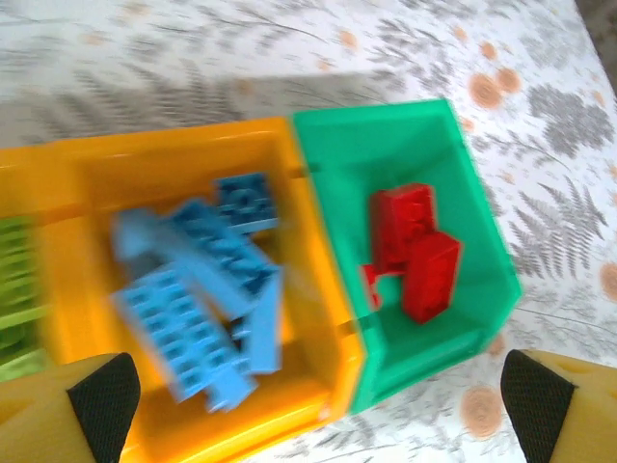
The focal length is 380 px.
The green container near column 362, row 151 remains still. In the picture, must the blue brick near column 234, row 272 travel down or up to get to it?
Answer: up
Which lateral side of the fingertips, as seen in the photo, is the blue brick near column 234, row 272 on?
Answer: left
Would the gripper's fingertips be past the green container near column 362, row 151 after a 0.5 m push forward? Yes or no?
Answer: yes
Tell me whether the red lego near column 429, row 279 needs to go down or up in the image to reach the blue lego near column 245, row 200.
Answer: up
